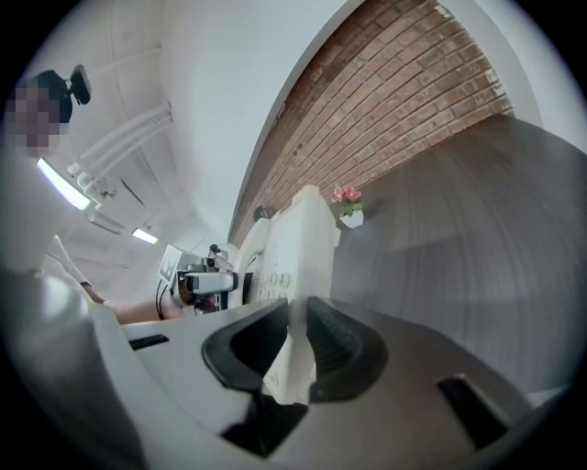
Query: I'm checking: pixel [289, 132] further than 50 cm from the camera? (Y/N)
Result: Y.
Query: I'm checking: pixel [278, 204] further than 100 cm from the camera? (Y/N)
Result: Y.
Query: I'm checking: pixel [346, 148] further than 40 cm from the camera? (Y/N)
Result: Y.
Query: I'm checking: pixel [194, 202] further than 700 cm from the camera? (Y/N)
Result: N.
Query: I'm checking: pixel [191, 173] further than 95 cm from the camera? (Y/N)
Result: Y.
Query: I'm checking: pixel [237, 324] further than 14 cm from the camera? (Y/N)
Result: N.
